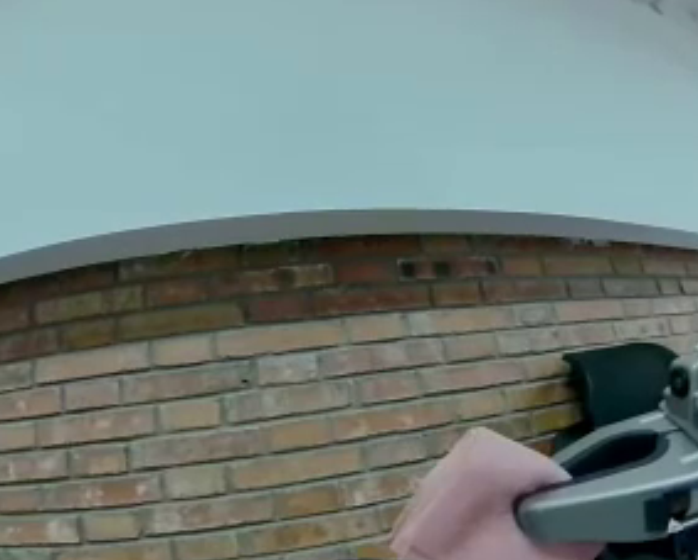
Work out how far point x=422, y=415 is from the cloth at pixel x=467, y=506. [inches] Return JSON.
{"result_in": 20.4}
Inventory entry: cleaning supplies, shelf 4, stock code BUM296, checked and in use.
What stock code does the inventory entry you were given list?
The stock code listed is BUM296.
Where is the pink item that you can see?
The pink item is held in the jaws of your gripper.
Which has the larger depth value, the cloth at pixel x=467, y=506 or point x=538, y=383? Return JSON.
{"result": "point x=538, y=383"}
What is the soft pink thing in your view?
A piece of cloth
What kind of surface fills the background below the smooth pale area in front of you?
A brick-patterned surface
